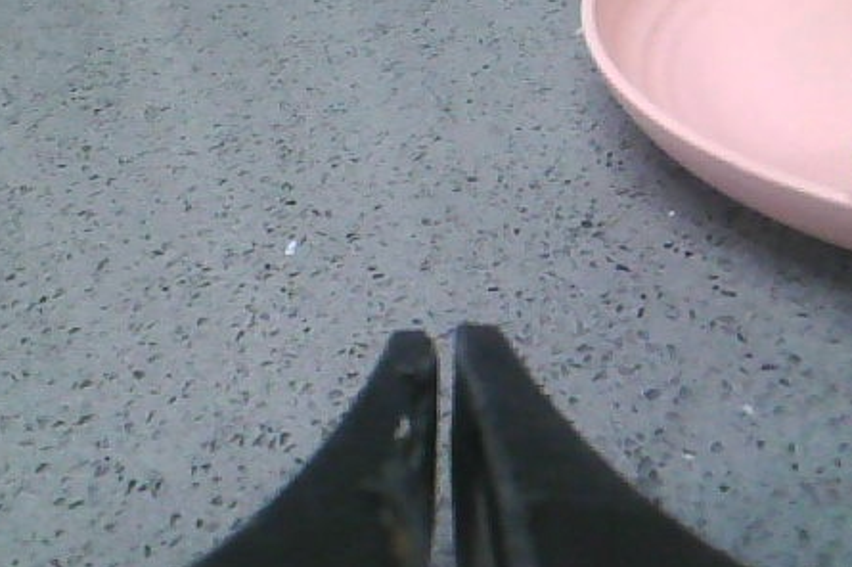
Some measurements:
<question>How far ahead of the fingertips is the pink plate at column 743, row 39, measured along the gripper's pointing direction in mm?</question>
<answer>165</answer>
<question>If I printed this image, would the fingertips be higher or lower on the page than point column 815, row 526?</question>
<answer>higher</answer>
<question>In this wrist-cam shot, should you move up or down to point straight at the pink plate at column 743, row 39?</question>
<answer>up</answer>
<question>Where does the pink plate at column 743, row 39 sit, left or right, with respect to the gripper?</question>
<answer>right</answer>
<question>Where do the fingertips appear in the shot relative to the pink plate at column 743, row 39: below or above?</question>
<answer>below</answer>
